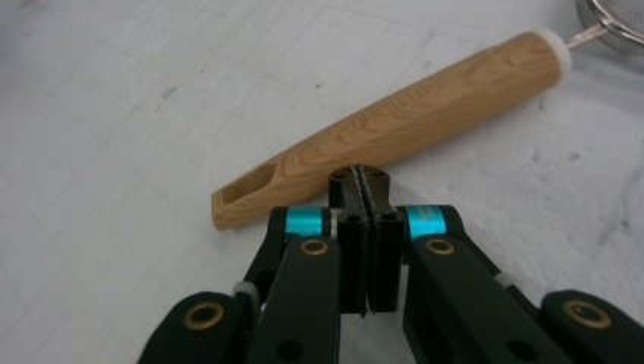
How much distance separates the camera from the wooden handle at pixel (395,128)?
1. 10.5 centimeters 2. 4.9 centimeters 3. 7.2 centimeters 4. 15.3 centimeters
1.
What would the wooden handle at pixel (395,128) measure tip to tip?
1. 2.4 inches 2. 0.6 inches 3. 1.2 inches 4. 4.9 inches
4.
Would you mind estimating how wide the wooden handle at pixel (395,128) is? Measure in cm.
2.0 centimeters
